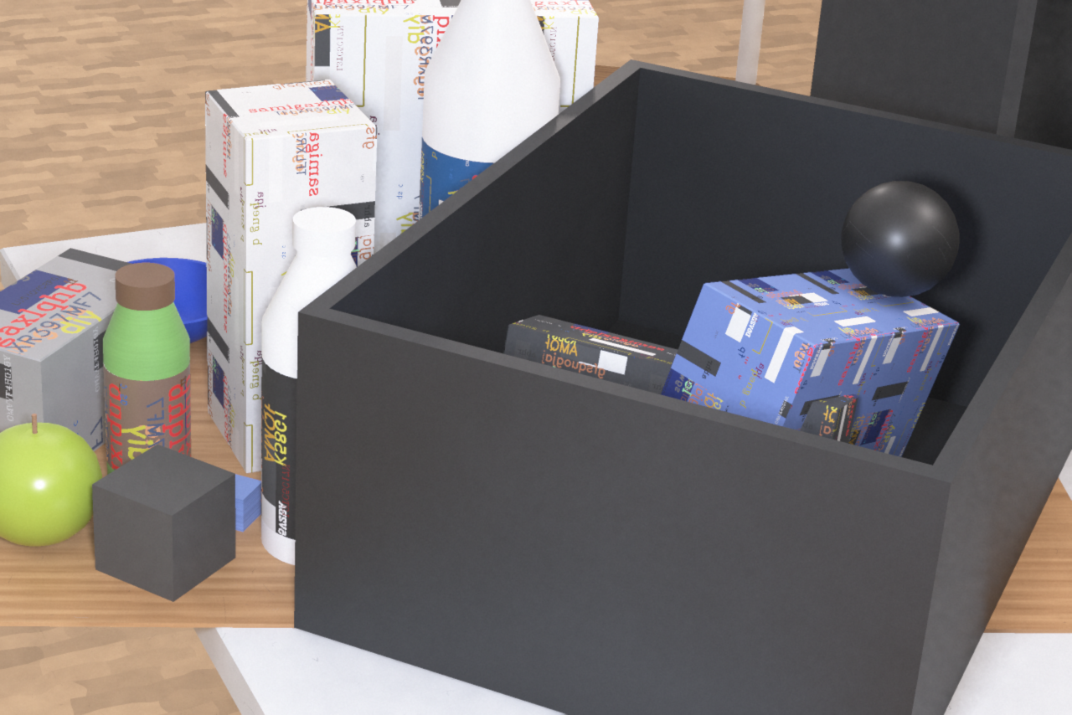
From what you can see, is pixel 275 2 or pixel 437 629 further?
pixel 275 2

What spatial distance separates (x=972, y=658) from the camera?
1075 mm

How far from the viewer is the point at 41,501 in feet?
3.529

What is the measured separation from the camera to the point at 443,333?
1117mm

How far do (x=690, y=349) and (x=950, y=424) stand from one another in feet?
0.844

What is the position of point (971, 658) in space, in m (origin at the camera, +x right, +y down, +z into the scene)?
(0.214, 0.148, 1.075)

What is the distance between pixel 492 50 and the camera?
3.893ft

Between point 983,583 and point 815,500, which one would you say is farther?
point 983,583

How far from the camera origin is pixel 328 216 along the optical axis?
105.5 cm

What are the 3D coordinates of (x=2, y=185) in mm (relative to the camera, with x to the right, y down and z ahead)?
(-888, -287, 3653)

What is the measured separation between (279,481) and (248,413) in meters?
0.087

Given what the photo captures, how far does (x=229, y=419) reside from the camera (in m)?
1.200

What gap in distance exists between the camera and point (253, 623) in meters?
1.060

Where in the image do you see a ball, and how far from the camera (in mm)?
(899, 239), 1132 mm

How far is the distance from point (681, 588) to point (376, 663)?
0.169 meters

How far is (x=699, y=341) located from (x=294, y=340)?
0.653 ft

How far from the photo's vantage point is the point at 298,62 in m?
4.271

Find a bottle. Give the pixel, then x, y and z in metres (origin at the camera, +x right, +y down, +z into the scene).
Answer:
(146, 367), at (-0.199, 0.005, 1.116)

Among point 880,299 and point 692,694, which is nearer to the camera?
point 692,694
